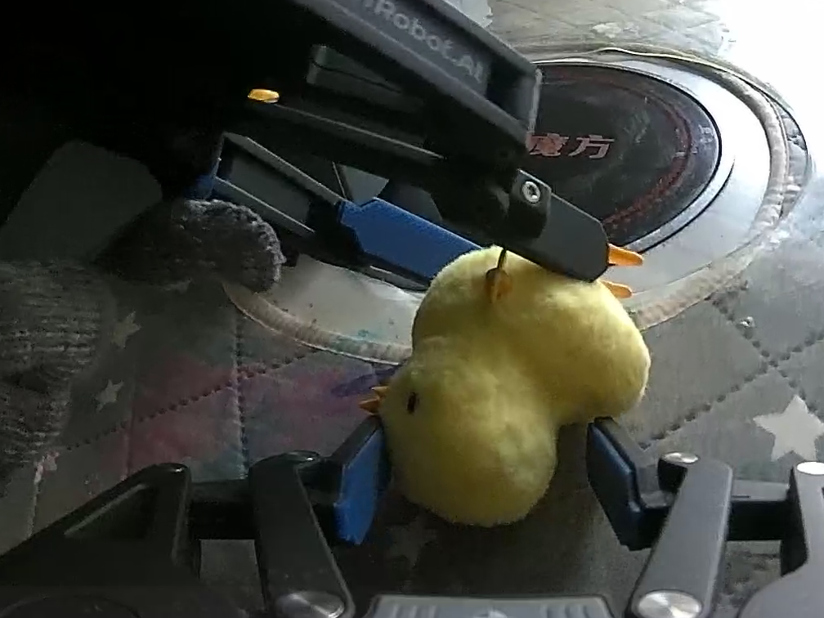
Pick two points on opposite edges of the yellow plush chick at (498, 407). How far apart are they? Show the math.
Actual span ~ 6.1 cm
Edge pixels: (438, 515), (570, 279)
Span in the image = sqrt((570 - 438)**2 + (515 - 279)**2) = 270 px
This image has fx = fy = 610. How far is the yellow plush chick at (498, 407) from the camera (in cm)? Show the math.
Distance from the camera = focal length * actual span / span in the image = 610 * 6.1 / 270 = 13.8 cm
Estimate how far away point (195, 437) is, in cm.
20.1
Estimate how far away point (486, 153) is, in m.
0.108
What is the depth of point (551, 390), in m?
0.134
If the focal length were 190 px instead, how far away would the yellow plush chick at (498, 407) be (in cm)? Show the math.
Distance from the camera = focal length * actual span / span in the image = 190 * 6.1 / 270 = 4.3 cm
